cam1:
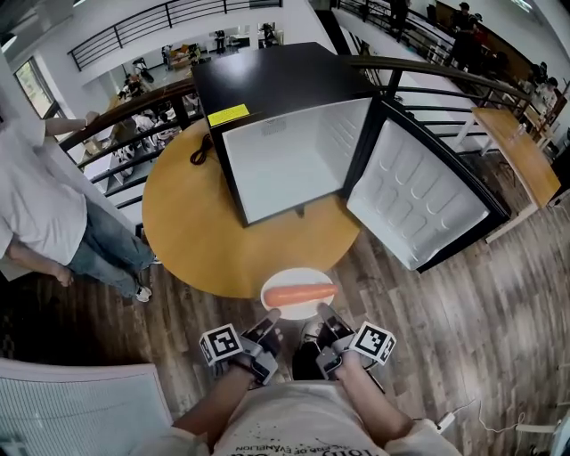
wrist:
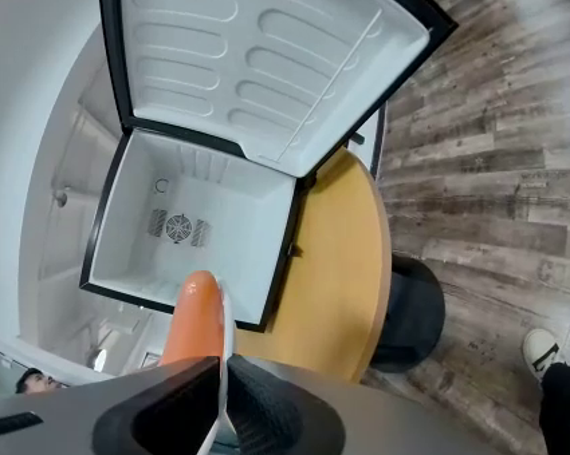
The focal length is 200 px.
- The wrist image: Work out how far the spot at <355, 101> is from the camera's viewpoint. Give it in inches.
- 11.8 in
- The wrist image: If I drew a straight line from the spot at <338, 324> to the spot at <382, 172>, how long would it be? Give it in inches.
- 51.8 in
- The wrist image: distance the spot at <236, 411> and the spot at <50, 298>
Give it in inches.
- 158.2 in
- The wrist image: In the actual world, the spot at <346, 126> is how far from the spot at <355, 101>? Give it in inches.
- 1.6 in
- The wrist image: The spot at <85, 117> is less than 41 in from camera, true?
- Nope
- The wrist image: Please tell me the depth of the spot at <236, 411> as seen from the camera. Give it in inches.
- 3.1 in
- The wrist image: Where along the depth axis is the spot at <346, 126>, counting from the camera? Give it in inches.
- 12.7 in
